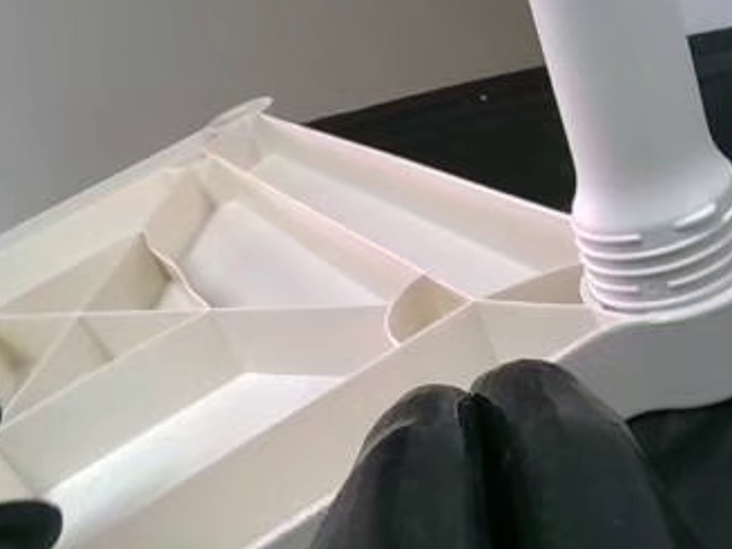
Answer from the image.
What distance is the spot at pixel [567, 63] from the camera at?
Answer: around 0.223 meters
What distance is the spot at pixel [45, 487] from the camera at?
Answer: around 0.325 meters
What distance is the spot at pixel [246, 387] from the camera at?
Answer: around 0.336 meters
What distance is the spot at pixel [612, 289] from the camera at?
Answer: around 0.237 meters
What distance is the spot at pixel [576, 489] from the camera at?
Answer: around 0.066 meters
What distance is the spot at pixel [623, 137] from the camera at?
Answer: around 0.225 meters
